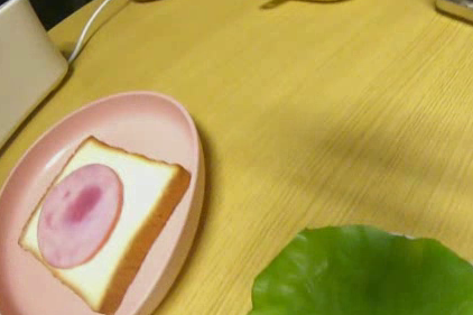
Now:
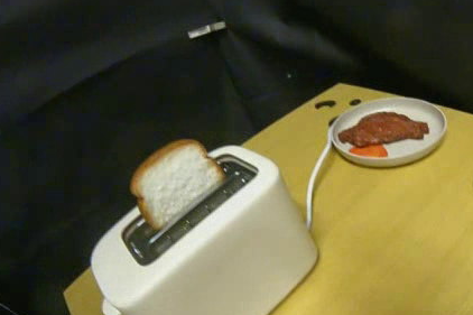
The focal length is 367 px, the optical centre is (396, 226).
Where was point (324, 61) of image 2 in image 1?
out of view
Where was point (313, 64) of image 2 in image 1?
out of view
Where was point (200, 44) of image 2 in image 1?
out of view
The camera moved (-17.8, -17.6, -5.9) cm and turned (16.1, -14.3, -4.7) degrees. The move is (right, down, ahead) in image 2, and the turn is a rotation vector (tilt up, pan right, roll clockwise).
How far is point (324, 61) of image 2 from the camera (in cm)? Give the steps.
Same point in image 1: out of view, so can't triangulate
Depth by eye ~ 84.2 cm
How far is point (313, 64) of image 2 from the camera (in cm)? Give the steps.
Same point in image 1: out of view, so can't triangulate
Depth by eye ~ 87.4 cm
